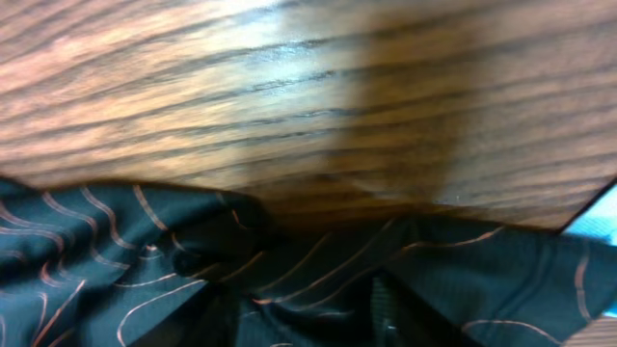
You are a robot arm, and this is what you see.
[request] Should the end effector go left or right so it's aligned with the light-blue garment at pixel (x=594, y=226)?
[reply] Right
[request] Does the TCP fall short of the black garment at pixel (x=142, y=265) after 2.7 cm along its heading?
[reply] Nope
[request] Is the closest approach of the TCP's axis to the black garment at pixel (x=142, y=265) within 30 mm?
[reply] Nope
